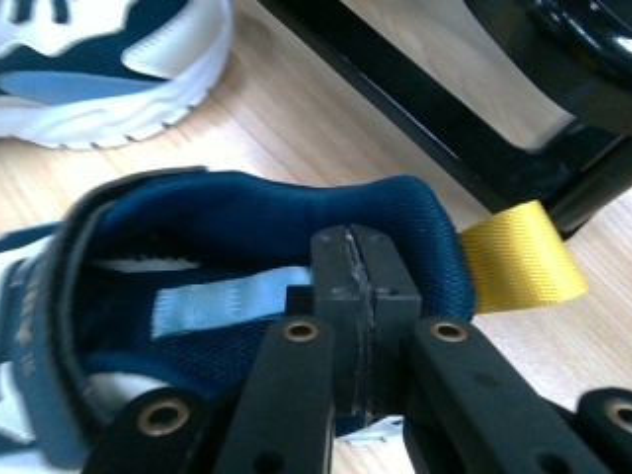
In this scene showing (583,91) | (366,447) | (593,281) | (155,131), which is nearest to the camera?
(583,91)

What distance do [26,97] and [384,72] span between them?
16.7 cm

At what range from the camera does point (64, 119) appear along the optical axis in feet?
0.650

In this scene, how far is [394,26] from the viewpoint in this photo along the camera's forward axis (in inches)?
9.86

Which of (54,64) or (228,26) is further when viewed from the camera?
(228,26)

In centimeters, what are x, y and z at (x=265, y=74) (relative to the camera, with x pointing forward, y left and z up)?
(23.6, 2.8, 9.0)

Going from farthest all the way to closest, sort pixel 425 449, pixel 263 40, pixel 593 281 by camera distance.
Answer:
pixel 263 40 > pixel 593 281 > pixel 425 449

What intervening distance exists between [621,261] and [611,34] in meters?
0.129

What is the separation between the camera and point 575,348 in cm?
18.5

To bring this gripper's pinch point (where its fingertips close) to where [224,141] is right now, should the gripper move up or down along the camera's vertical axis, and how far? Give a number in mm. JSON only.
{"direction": "up", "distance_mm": 55}

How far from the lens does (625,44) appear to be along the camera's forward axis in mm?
109

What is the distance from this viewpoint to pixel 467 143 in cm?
20.7

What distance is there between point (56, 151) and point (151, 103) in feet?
0.187

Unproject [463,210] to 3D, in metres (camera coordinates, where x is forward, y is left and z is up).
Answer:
(0.208, -0.071, 0.013)

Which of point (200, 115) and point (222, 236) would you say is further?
point (200, 115)

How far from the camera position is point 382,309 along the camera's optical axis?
79 mm

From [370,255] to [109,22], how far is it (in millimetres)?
165

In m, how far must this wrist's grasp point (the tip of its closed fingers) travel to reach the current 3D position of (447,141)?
0.122

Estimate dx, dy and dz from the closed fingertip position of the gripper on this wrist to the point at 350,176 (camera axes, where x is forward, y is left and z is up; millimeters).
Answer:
(101, -10, 36)

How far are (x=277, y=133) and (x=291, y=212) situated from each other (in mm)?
104

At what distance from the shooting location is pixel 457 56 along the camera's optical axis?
9.56 inches

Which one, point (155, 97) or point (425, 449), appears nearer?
point (425, 449)

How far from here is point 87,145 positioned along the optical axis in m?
0.213

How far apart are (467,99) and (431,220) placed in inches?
6.23

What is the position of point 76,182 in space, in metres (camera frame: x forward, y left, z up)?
(0.209, 0.118, 0.027)

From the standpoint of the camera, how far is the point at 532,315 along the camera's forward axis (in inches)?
7.48

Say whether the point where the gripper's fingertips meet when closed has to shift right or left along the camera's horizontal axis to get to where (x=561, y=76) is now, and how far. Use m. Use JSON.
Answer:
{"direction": "right", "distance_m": 0.060}
